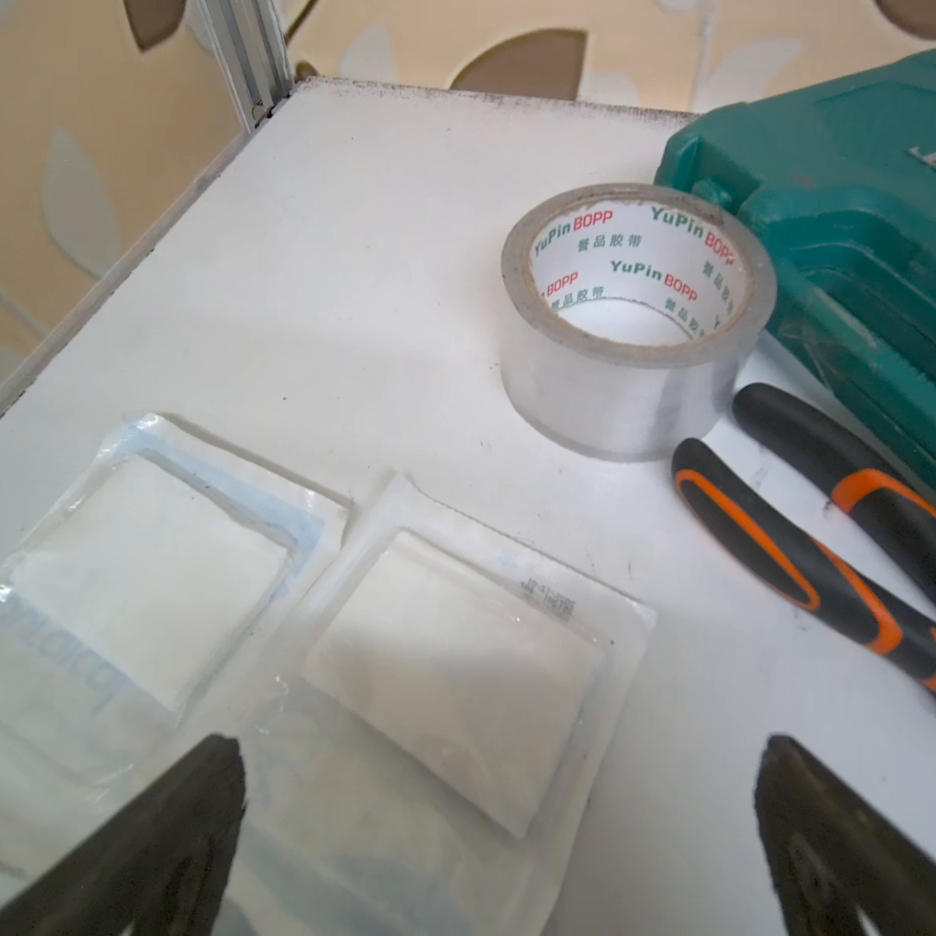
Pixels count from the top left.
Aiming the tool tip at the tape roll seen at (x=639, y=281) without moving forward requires 6.1 centimetres to the right and 5.2 centimetres up.
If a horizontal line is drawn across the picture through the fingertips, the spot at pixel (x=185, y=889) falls below it.
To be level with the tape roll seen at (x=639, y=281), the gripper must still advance 17.7 centimetres.
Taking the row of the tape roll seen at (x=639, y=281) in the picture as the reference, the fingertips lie below it.
